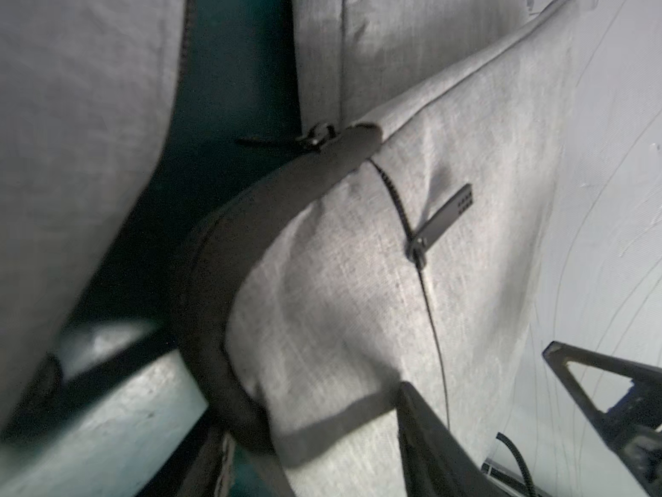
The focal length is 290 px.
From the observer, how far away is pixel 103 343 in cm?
8.1

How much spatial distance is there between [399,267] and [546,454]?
0.78m

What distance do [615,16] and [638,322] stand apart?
42.1 cm

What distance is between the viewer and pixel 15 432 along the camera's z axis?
0.229 feet

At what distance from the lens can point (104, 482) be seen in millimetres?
89

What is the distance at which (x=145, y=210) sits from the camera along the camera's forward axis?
0.08m

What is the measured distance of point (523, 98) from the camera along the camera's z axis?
0.14 m

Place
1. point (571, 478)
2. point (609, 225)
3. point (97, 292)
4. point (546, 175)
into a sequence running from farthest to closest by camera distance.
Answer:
1. point (571, 478)
2. point (609, 225)
3. point (546, 175)
4. point (97, 292)

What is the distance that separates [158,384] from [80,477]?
0.097ft

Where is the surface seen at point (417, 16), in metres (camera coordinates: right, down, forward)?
(0.035, -0.088, 0.116)

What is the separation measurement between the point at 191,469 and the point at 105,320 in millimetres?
47

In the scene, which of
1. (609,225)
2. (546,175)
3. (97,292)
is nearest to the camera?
(97,292)

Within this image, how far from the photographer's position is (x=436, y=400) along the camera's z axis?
123 mm

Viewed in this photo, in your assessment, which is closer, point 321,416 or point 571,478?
point 321,416

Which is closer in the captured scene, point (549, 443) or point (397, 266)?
point (397, 266)

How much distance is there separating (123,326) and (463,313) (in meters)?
0.13

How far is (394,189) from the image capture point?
84 mm

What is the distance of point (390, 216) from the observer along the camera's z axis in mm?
84

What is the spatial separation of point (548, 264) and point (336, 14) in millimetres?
584

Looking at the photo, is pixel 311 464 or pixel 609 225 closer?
pixel 311 464

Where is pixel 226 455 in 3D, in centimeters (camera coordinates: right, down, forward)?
(-3.1, 5.6, 8.3)

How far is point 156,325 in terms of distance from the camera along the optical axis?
0.09m

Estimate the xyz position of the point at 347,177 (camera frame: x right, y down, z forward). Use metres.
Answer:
(0.004, -0.018, 0.078)
